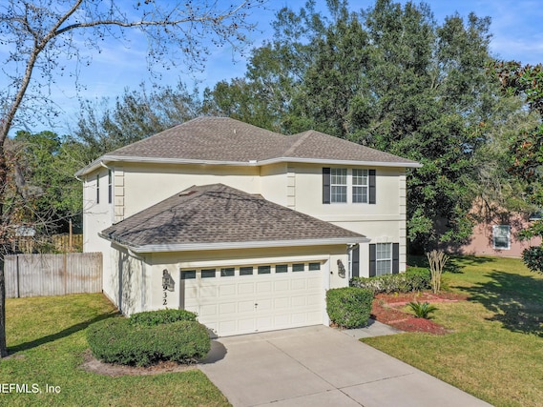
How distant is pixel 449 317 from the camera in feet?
43.6

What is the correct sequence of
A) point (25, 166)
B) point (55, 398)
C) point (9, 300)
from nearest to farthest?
point (55, 398) → point (25, 166) → point (9, 300)

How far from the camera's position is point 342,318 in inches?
456

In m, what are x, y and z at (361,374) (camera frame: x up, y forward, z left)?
(-3.51, 8.61, -1.84)

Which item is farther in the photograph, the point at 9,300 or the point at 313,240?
the point at 9,300

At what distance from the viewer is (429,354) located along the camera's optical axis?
392 inches

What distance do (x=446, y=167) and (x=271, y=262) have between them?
12.0 metres

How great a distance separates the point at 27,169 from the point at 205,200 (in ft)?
16.9

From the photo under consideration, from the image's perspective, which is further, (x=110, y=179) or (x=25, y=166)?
(x=110, y=179)

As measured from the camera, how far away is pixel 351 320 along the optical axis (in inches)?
454

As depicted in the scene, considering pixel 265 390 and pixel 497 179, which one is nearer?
pixel 265 390

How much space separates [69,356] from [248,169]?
924 centimetres

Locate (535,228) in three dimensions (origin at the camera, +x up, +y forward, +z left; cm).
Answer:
(-54, 919, -573)

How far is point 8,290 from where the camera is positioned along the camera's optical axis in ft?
49.4

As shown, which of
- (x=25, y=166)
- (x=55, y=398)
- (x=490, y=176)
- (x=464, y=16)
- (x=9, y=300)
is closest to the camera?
(x=55, y=398)

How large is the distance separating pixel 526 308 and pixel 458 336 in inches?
224

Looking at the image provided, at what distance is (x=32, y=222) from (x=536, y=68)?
12.0 metres

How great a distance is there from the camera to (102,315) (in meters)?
12.8

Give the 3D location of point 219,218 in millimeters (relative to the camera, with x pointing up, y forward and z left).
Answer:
(-429, 11677, 1449)

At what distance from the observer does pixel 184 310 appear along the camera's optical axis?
10.1 metres

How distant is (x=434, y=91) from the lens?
22.3 metres

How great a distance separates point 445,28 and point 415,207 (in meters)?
13.6

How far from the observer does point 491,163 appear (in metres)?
22.9
